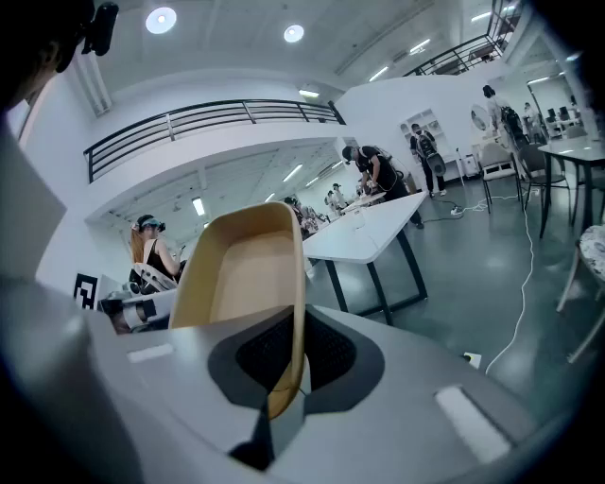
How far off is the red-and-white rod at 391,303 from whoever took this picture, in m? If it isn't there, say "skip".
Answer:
skip
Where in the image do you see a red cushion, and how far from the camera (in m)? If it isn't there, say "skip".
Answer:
skip
